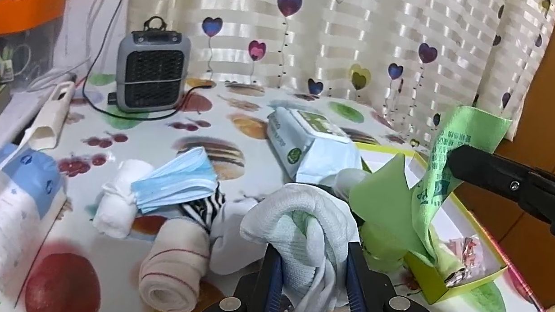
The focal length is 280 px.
Comparing the wipes pack at (313, 148) and the blue face mask at (188, 178), the physically smaller object is the blue face mask.
Along the image's vertical axis, the small grey heater at (153, 56) is displaced from the wipes pack at (313, 148) in this direction: up.
toward the blue face mask at (188, 178), the camera-relative depth direction for the white cloth at (303, 221): farther
The horizontal direction the blue face mask at (188, 178) must move in the image to reach the white cloth at (303, 221) is right.
With the wipes pack at (313, 148) as the reference, the blue face mask at (188, 178) lies to the left in the picture.
Vertical direction in the photo, the white cloth at (303, 221) to the wipes pack at (313, 148): up.
Toward the small grey heater at (153, 56), the blue face mask at (188, 178) must move in the image in this vertical direction: up.
